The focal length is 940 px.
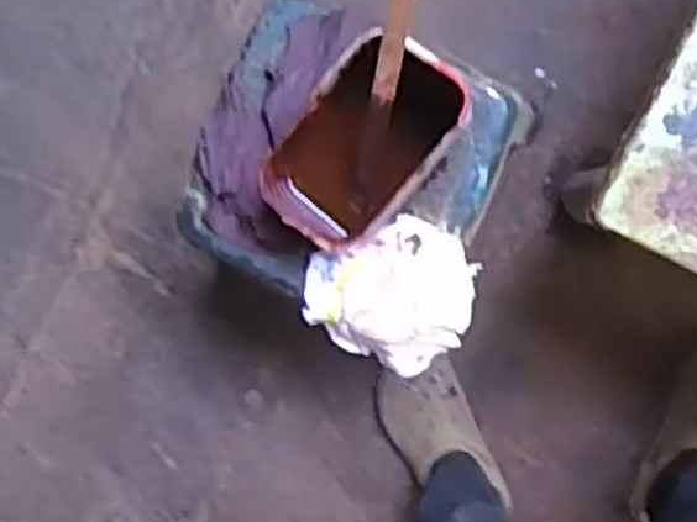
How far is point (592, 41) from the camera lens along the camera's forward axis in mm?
1260

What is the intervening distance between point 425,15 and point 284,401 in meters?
0.578

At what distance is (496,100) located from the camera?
85.6cm

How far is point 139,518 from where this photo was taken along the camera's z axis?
4.499ft

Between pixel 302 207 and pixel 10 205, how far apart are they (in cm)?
66.1

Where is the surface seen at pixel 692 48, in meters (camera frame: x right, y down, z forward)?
(0.285, -0.176, 0.762)

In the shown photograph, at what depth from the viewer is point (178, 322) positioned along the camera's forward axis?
1.349 metres

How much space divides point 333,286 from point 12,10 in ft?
2.423

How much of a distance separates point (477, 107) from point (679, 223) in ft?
0.680

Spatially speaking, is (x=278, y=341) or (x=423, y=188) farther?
(x=278, y=341)

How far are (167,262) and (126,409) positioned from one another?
0.725 ft

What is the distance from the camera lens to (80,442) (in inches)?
54.00

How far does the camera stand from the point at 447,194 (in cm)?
86.2

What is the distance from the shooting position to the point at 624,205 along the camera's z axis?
0.772 m

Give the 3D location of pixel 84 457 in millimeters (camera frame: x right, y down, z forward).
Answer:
(-380, 283, 1378)

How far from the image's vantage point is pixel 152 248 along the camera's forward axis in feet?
4.351

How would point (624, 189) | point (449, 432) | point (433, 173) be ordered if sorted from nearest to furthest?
point (624, 189), point (433, 173), point (449, 432)

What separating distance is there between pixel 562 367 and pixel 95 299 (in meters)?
0.670

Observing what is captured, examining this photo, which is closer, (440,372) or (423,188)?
(423,188)

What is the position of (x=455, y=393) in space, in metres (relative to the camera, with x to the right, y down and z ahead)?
(0.144, 0.177, 1.259)

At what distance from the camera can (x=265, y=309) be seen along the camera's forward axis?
1.340 metres

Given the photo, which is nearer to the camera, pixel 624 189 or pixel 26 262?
pixel 624 189

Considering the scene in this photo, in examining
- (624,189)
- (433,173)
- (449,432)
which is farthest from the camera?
(449,432)
